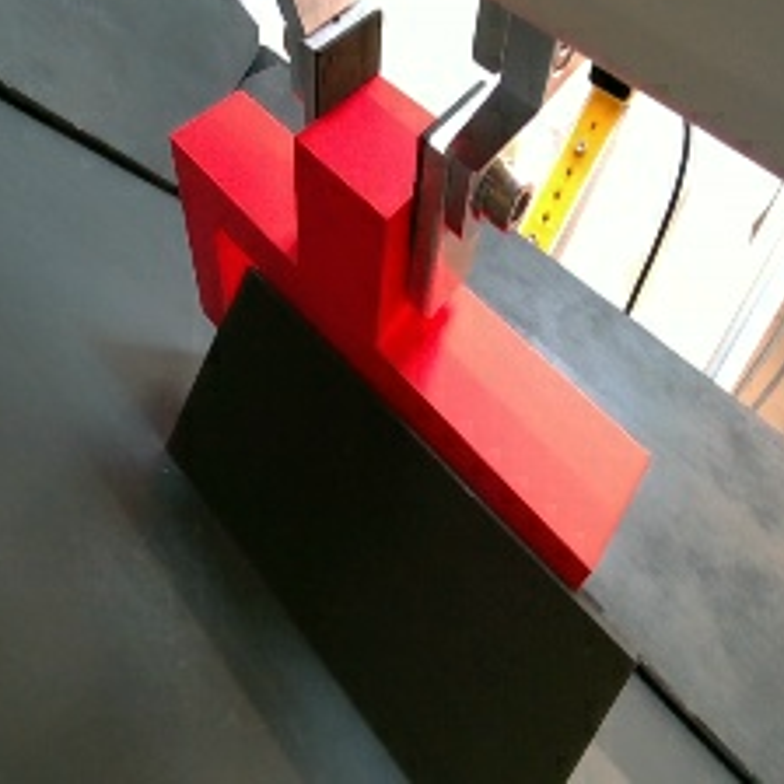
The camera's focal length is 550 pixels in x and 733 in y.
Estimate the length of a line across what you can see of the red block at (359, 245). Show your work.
Real size ≈ 15.6 cm
Edge pixels: (194, 122), (646, 458)
Apparent size = sqrt((646 - 194)^2 + (458 - 122)^2) = 563 px
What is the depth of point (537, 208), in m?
0.532
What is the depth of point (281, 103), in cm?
55.3
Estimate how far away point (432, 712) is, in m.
0.123
